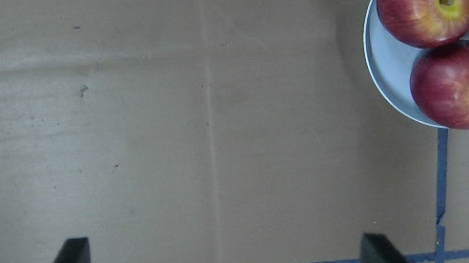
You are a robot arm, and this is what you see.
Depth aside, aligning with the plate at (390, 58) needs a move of 17.6 centimeters right and 5.9 centimeters up.
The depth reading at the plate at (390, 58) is 42.0 centimeters.
